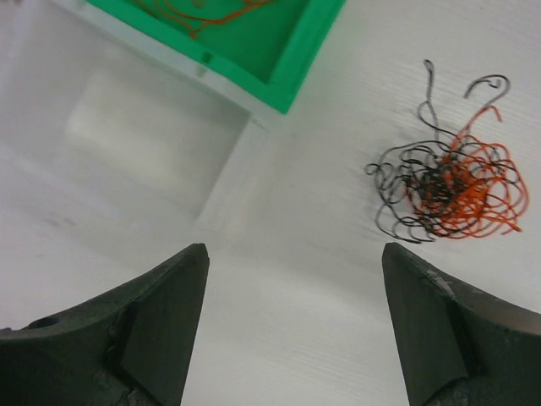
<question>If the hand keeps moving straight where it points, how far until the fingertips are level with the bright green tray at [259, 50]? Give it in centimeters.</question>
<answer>Still 21 centimeters.</answer>
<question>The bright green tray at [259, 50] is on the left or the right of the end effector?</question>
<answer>Left, judging by the image.</answer>
